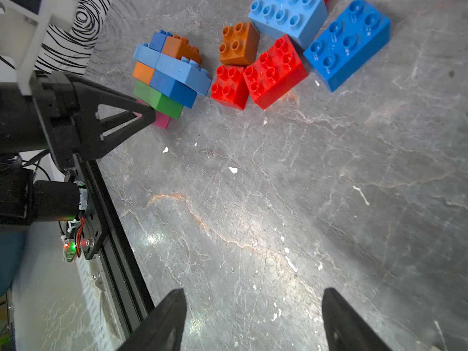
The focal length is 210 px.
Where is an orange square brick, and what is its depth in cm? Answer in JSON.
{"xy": [238, 48], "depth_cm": 19.1}
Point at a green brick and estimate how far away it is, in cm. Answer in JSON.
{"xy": [167, 106], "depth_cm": 24.3}
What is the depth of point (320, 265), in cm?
15.6
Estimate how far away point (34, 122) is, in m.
0.179
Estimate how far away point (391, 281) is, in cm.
13.2
